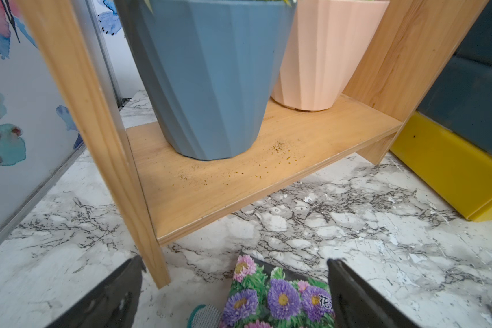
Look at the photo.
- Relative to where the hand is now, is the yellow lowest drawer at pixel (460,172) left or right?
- Right
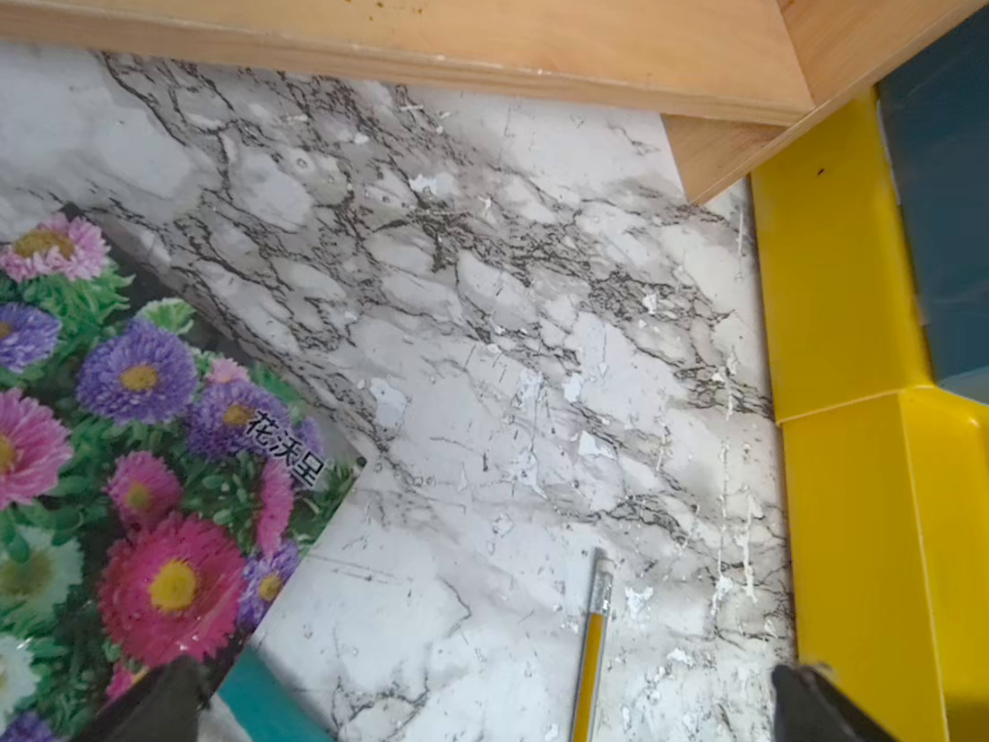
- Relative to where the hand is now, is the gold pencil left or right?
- Right
